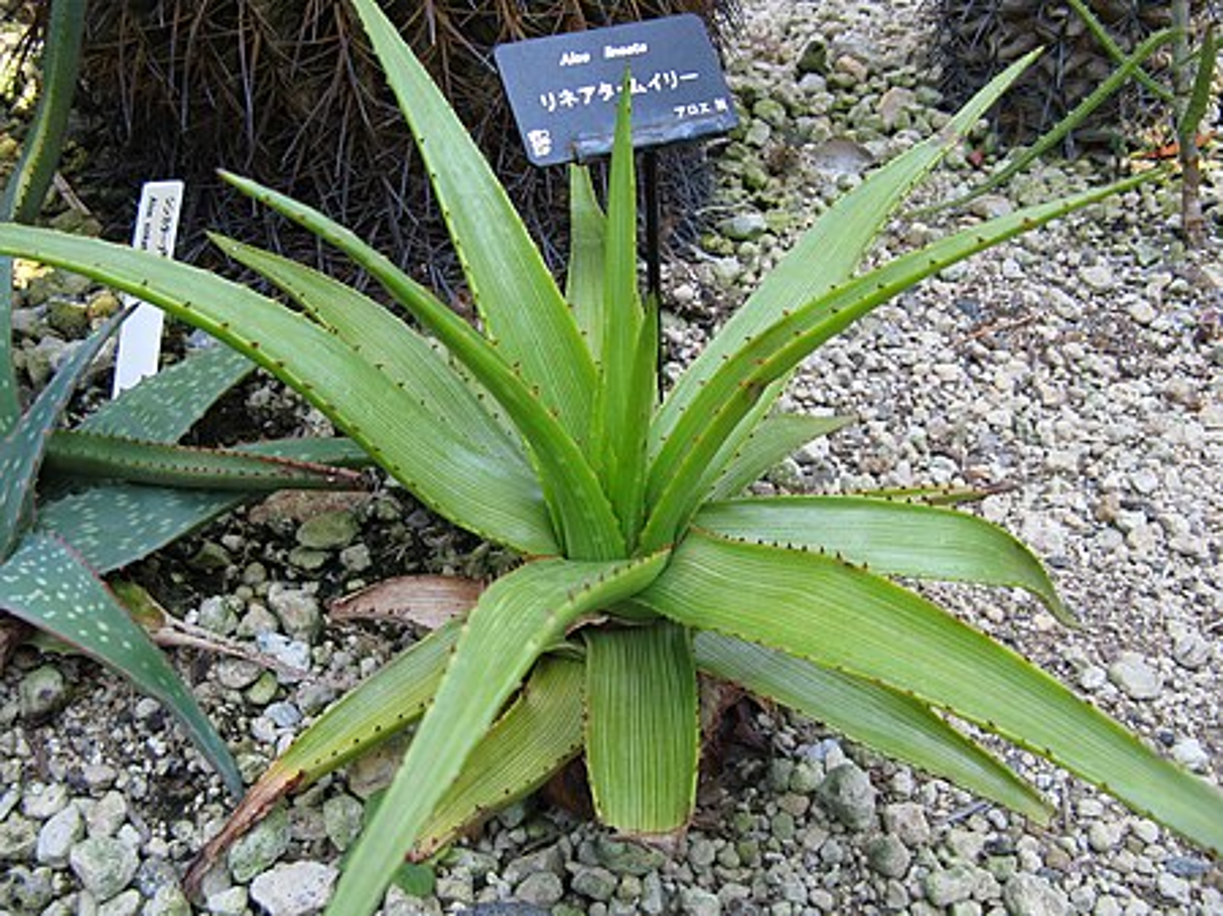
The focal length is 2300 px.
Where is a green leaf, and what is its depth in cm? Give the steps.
Pixel: (800, 346)
Endpoints: (642, 536), (1153, 172)
Size in the image = √((1153 - 642)² + (536 - 172)²) = 627 px
Physical size ≈ 30.0 cm
Distance = focal length · physical size / size in the image = 2300 · 30.0 / 627 = 110.0 cm
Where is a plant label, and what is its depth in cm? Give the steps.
Pixel: (596, 80)
Endpoints: (509, 96), (724, 77)
Size in the image = √((724 - 509)² + (96 - 77)²) = 216 px
Physical size ≈ 12.1 cm
Distance = focal length · physical size / size in the image = 2300 · 12.1 / 216 = 128.8 cm
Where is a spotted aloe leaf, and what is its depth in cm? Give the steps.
Pixel: (186, 466)
Endpoints: (47, 452), (360, 482)
Size in the image = √((360 - 47)² + (482 - 452)²) = 314 px
Physical size ≈ 17.7 cm
Distance = focal length · physical size / size in the image = 2300 · 17.7 / 314 = 129.6 cm
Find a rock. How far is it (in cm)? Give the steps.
Pixel: (294, 890)
Endpoints: (251, 898), (335, 879)
Size in the image = √((335 - 251)² + (898 - 879)²) = 86 px
Physical size ≈ 4.4 cm
Distance = focal length · physical size / size in the image = 2300 · 4.4 / 86 = 117.7 cm
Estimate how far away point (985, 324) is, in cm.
159.7
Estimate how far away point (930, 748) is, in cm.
110.6
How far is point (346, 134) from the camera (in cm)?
152.3
